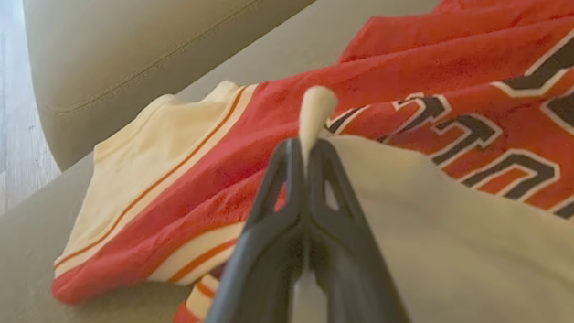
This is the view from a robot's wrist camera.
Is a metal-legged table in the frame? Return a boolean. false
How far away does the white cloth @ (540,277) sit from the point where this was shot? 4.8 in
